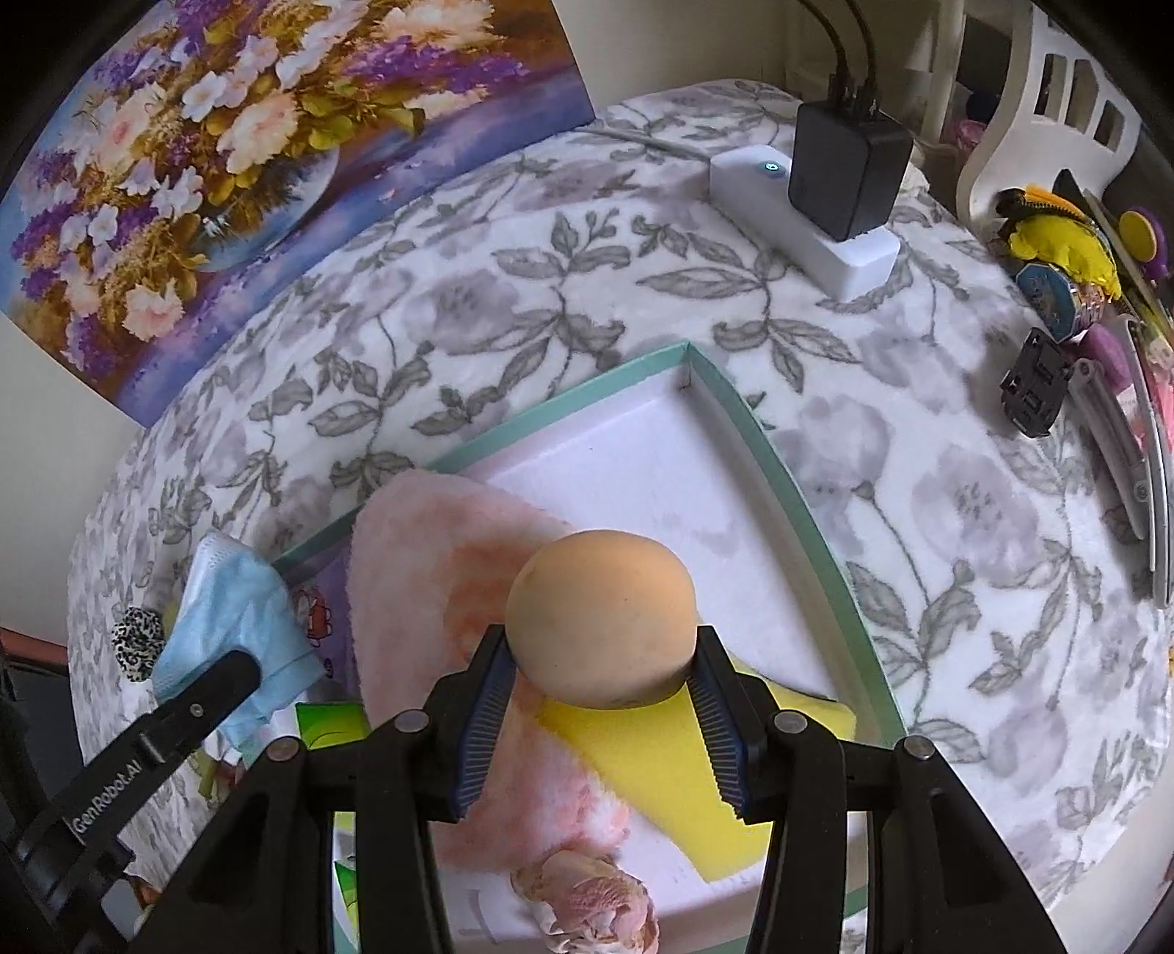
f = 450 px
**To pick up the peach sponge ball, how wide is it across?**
4.7 cm.

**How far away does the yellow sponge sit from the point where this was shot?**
12.6 cm.

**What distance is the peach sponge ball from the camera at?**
10.0 cm.

